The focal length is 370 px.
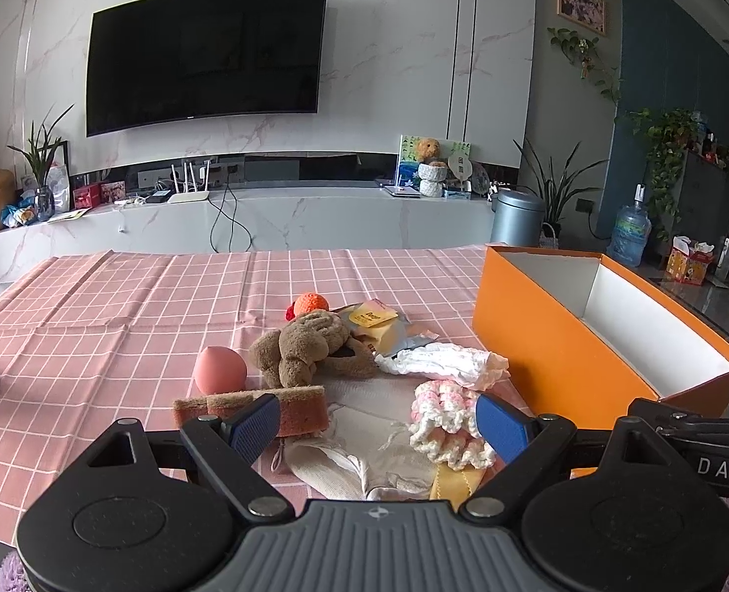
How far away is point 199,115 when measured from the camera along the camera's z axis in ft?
4.844

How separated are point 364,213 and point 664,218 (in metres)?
2.269

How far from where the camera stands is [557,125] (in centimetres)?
189.1

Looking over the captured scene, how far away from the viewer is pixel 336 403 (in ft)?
1.103

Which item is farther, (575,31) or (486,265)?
(575,31)

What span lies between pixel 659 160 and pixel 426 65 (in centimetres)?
184.8

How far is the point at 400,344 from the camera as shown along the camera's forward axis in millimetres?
406

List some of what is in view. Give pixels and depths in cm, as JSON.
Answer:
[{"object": "pink-checked table", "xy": [127, 317], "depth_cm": 45.6}]

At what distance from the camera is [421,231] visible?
1784 millimetres

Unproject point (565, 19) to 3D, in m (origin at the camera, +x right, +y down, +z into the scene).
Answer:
(1.218, -1.744, 1.559)

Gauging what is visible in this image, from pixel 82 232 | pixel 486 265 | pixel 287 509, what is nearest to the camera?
pixel 287 509

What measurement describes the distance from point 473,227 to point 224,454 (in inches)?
74.04

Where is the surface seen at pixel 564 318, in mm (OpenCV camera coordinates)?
(178, 18, 296)

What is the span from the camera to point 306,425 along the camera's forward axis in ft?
0.851

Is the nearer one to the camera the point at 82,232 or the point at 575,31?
the point at 82,232

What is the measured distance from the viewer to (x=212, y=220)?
1.571m

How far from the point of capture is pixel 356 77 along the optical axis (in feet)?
5.317

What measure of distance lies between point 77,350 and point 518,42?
7.600 feet
